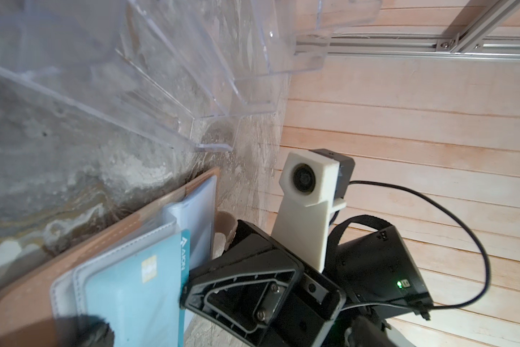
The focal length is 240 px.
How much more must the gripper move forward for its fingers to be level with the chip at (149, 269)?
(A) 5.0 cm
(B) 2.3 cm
B
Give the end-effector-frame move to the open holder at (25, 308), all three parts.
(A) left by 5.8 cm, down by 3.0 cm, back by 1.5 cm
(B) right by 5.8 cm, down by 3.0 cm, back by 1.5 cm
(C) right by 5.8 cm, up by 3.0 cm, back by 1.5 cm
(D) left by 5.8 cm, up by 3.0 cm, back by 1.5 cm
D
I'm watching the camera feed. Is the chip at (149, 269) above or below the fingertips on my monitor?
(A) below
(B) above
B
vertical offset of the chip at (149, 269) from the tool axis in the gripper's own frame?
up by 0.7 cm
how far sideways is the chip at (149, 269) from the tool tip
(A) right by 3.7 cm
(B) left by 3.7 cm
B
